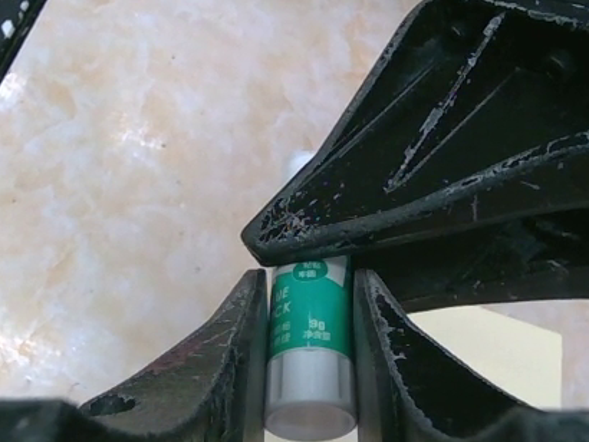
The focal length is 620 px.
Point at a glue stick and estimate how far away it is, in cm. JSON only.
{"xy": [311, 383], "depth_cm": 12.2}
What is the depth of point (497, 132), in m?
0.13
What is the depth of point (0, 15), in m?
0.34
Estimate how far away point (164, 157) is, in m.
0.37
